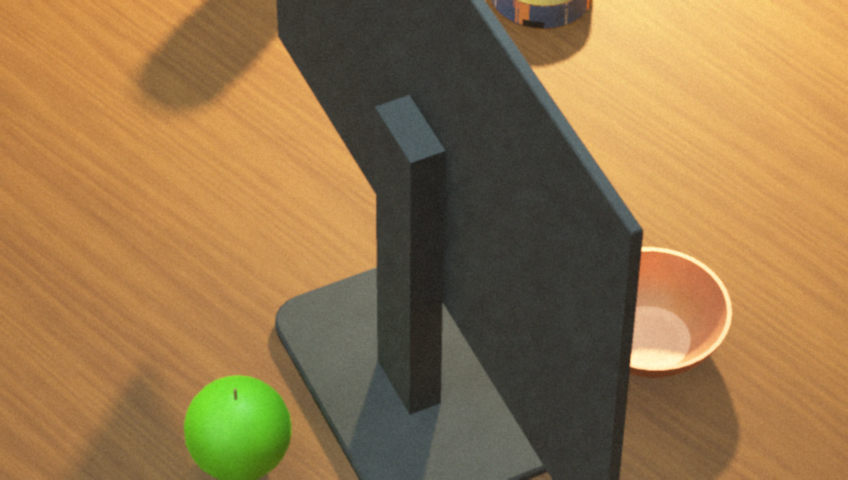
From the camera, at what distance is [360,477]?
2.054 metres

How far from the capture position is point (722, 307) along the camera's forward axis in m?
2.126

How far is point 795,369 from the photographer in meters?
2.130

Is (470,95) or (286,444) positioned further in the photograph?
(286,444)

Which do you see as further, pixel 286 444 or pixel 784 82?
pixel 784 82

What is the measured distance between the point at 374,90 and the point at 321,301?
0.221m

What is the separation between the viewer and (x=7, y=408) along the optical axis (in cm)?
210.2

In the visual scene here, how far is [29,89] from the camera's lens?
230.9 cm

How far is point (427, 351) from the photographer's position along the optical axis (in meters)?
2.042

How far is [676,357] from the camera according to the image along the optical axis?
6.992ft

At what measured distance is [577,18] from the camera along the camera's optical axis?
92.75 inches

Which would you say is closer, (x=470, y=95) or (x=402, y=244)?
(x=470, y=95)

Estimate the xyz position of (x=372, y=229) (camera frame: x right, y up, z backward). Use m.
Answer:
(-0.039, 0.008, -2.216)

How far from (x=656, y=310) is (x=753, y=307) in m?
0.073

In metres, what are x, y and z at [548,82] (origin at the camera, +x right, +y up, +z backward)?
(0.099, 0.126, -2.317)

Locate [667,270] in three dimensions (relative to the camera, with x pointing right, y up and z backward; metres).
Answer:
(0.181, -0.023, -2.157)

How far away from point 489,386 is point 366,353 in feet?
0.309

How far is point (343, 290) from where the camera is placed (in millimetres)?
2163

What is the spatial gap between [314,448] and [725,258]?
355mm

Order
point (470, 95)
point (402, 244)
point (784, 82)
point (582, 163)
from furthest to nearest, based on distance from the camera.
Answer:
point (784, 82), point (402, 244), point (470, 95), point (582, 163)

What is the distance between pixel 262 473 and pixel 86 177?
33.5 centimetres

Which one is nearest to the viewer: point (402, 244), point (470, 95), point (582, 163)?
point (582, 163)

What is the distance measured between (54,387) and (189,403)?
0.328ft
